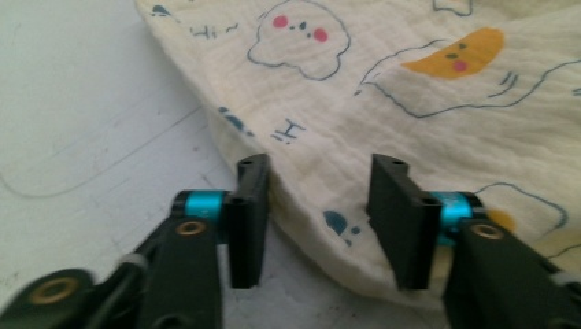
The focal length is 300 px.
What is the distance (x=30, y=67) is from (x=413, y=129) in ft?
0.663

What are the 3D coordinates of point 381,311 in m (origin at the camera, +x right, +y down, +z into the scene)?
(0.026, 0.043, 0.086)

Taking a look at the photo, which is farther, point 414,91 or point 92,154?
point 92,154

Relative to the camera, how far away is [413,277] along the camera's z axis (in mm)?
70

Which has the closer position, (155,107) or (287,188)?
(287,188)

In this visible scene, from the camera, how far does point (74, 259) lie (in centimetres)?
10.7

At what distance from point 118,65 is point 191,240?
0.142m

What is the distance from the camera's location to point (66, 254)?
109 mm

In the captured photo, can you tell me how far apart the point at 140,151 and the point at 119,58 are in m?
0.070

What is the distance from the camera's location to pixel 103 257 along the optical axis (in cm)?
10.8

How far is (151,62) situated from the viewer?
0.532ft

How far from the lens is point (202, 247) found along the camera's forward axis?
0.062 metres

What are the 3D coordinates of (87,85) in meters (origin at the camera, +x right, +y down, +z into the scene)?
(-0.107, -0.042, 0.155)

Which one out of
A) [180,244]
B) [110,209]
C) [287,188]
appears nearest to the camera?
[180,244]

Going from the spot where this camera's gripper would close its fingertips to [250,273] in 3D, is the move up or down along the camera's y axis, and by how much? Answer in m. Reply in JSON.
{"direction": "down", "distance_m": 0.019}

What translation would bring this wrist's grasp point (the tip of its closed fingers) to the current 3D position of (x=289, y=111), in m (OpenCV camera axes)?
(-0.010, -0.028, 0.005)

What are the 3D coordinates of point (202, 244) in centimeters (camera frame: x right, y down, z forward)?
(-1.9, 1.7, 6.3)

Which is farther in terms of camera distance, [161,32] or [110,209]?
[161,32]

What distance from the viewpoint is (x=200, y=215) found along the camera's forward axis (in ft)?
0.246

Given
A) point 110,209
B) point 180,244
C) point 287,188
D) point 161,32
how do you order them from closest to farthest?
1. point 180,244
2. point 287,188
3. point 110,209
4. point 161,32

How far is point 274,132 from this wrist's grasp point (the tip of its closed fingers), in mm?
25

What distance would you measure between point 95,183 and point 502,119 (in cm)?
15.3

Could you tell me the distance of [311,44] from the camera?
0.479 ft

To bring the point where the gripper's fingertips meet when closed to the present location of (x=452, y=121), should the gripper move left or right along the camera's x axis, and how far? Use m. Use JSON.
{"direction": "right", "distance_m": 0.043}

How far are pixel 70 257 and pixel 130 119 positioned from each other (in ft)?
0.211

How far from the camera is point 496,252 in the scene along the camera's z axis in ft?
0.200

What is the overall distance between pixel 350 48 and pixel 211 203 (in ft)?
0.358
